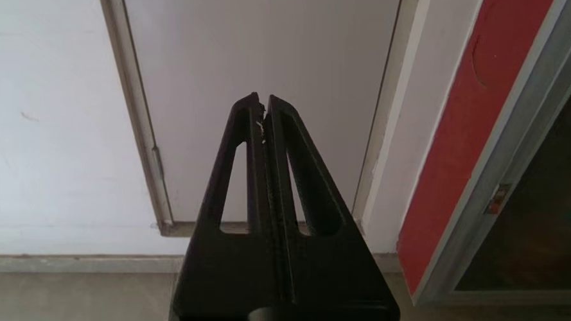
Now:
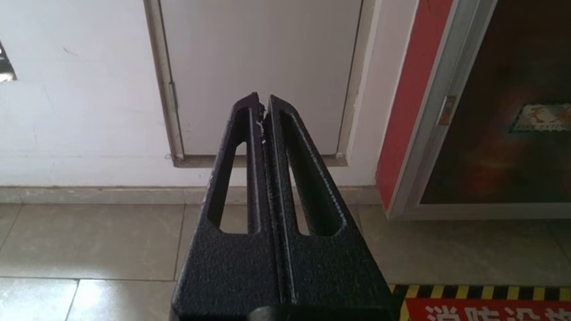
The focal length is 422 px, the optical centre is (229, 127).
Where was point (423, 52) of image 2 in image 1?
[468, 127]
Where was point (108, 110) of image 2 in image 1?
[81, 177]
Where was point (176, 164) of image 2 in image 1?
[163, 233]
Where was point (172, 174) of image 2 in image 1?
[159, 243]
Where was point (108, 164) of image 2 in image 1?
[84, 232]
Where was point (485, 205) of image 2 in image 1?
[533, 291]
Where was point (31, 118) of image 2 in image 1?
out of view
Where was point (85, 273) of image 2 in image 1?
out of view
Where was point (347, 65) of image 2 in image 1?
[367, 127]
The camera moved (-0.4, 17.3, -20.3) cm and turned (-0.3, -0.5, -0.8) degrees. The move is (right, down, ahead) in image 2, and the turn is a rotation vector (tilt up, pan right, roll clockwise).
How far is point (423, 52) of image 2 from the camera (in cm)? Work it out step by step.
Same point in image 1: (468, 127)
Lens distortion: small
Corrected for the turn = (468, 127) rotated by (0.3, 0.5, 0.8) degrees = (473, 128)
Disparity in y = 128 - 52 = 76 px
Pixels from centre = 128 - 127 = 1 px
Depth = (focal length * move down - pixels from centre * move ahead) / disparity = (422 * 17.3 - 1 * (-20.3)) / 76 = (7300.6 - (-20.3)) / 76 = 7320.9 / 76 = 96.3 cm
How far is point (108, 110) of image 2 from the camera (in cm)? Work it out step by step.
Same point in image 1: (81, 177)
Lens distortion: small
Corrected for the turn = (81, 177) rotated by (0.3, 0.5, 0.8) degrees = (85, 173)
Disparity in y = 173 - 110 = 63 px
Pixels from centre = 173 - 127 = 46 px
Depth = (focal length * move down - pixels from centre * move ahead) / disparity = (422 * 17.3 - 46 * (-20.3)) / 63 = (7300.6 - (-933.8)) / 63 = 8234.4 / 63 = 130.7 cm
